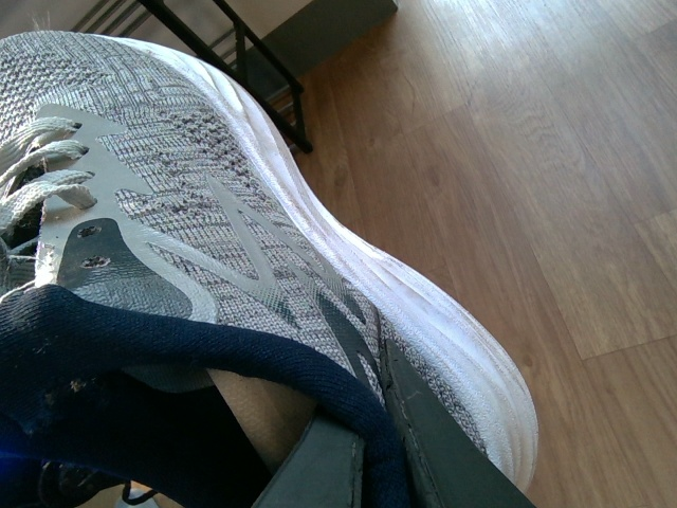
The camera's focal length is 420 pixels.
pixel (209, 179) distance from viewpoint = 12.0 cm
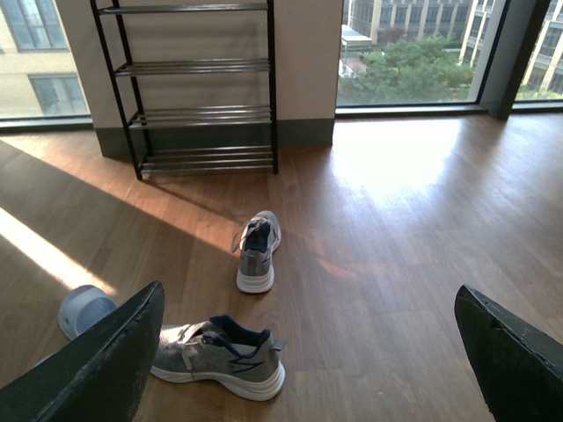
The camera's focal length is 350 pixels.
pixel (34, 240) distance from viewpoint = 94.5 cm
